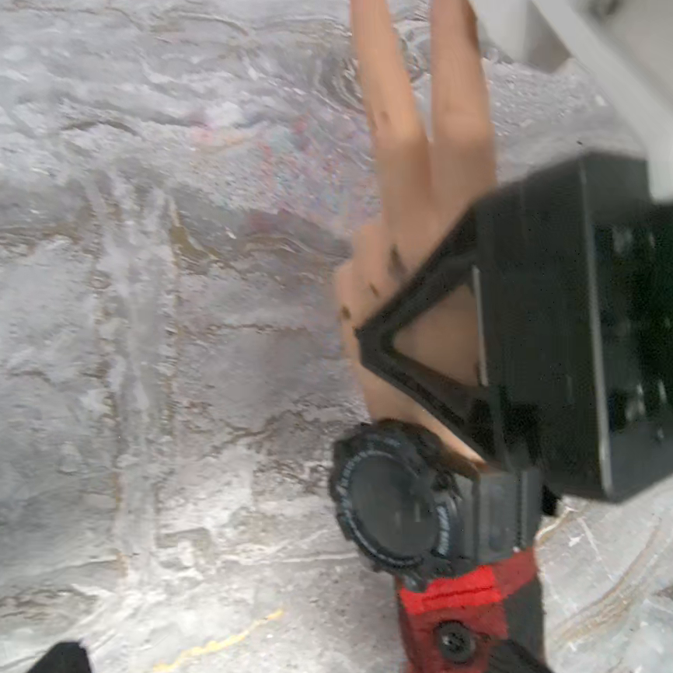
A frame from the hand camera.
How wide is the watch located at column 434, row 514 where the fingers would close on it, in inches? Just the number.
2.0

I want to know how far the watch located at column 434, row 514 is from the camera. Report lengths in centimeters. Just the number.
17.9

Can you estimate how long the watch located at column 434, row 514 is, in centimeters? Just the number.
7.3

